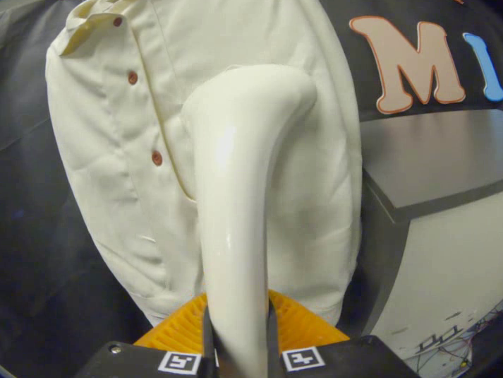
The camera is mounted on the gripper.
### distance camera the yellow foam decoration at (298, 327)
9.4 cm

